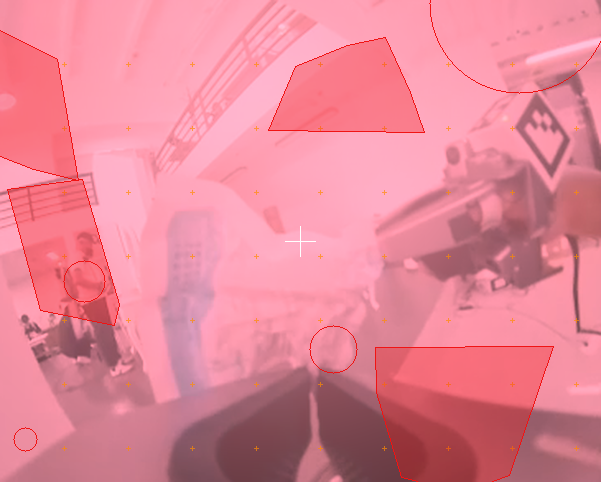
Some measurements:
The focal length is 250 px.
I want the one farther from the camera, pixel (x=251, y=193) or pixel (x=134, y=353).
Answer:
pixel (x=251, y=193)
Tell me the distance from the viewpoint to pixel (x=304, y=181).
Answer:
approx. 4.49 m
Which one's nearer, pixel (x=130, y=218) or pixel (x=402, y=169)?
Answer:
pixel (x=130, y=218)
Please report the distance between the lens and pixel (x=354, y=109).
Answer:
approx. 3.54 m
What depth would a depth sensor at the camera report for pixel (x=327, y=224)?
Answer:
approx. 4.44 m
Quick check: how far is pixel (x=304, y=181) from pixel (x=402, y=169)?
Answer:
approx. 1.80 m
